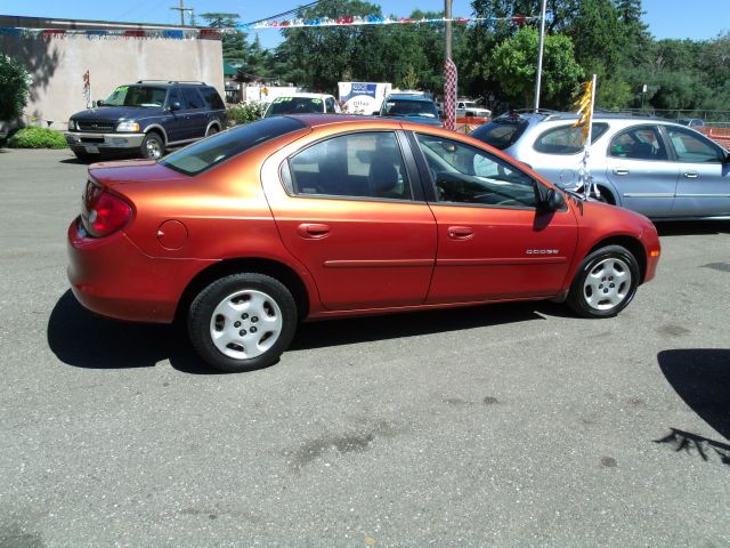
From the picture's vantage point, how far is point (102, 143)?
13672mm

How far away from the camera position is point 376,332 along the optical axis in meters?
4.84

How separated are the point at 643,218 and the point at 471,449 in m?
3.09

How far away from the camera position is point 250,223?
12.3 feet

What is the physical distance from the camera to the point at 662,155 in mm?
8148

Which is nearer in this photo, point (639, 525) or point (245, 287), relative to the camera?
point (639, 525)

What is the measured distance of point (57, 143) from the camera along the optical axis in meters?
17.6

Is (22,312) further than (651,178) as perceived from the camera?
No

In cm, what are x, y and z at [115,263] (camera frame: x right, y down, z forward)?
(-142, -6, 359)

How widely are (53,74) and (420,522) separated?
21.6m

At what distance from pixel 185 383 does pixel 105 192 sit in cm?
123

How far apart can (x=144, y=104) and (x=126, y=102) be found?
1.91 feet

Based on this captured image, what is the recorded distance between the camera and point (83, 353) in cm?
419

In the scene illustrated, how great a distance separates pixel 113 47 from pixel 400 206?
20614 millimetres

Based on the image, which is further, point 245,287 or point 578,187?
point 578,187

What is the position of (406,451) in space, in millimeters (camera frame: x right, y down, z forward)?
(214, 912, 3242)

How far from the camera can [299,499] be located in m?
2.83

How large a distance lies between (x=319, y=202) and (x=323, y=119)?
0.73 metres

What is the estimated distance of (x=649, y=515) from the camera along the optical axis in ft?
9.30

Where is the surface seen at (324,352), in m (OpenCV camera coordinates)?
(-0.28, 0.55, 4.43)

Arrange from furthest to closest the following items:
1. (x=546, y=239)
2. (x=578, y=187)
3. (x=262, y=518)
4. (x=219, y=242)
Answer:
(x=578, y=187)
(x=546, y=239)
(x=219, y=242)
(x=262, y=518)

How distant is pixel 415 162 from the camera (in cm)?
430

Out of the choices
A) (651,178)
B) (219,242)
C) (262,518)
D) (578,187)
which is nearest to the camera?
(262,518)
